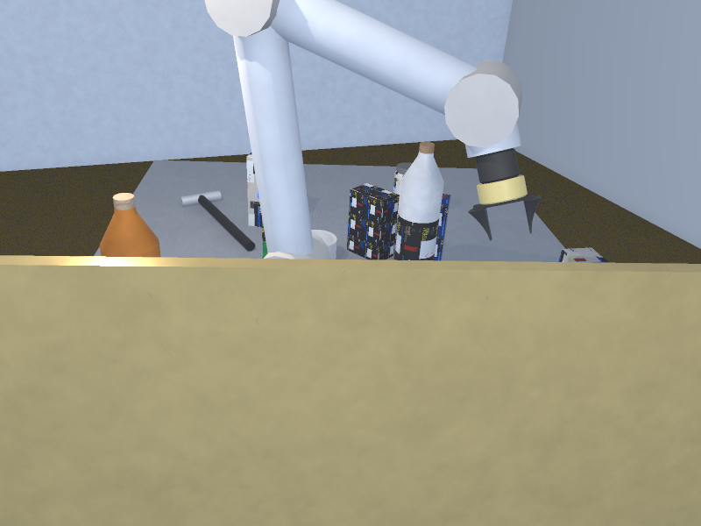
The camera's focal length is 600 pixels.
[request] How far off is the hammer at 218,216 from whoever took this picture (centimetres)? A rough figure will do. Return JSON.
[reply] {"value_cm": 155}
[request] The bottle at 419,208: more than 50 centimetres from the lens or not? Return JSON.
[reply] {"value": true}
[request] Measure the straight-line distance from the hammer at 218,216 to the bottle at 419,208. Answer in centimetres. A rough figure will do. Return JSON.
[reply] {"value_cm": 57}
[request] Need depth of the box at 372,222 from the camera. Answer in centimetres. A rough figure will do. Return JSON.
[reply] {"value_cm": 138}
